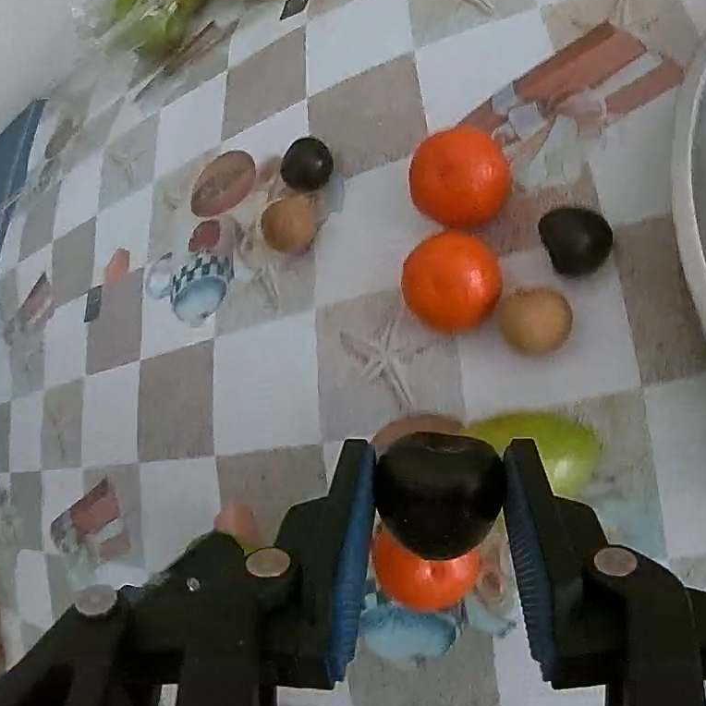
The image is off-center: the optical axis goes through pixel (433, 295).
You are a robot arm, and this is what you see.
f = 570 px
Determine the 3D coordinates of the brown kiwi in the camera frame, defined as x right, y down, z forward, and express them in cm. (3.4, 0.3, 19.1)
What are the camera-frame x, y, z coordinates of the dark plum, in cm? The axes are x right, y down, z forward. (0.2, 3.6, 10.8)
